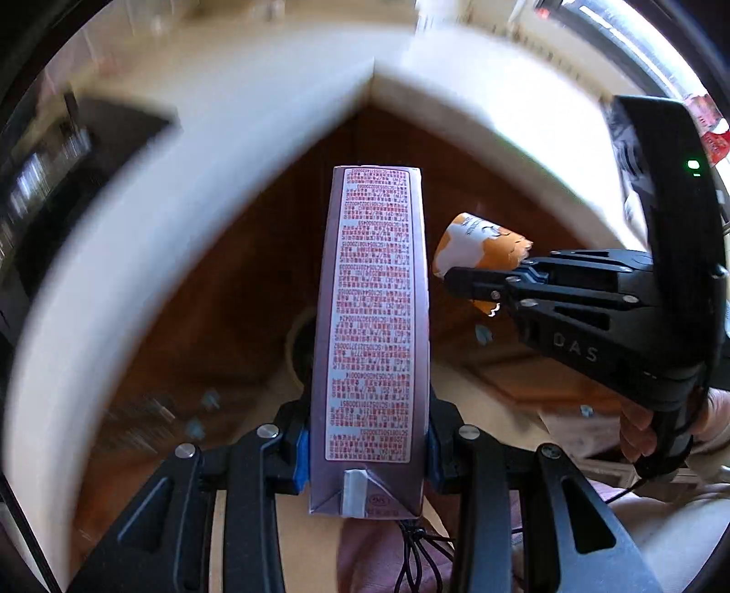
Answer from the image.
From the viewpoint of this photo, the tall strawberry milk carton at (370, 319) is 0.09 meters away.
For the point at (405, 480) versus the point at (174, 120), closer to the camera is the point at (405, 480).
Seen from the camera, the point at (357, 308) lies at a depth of 0.09 meters.
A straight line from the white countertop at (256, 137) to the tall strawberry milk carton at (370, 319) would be 0.15 meters long.
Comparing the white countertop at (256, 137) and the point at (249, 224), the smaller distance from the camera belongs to the white countertop at (256, 137).
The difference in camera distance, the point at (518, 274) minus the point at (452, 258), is -0.04 meters.
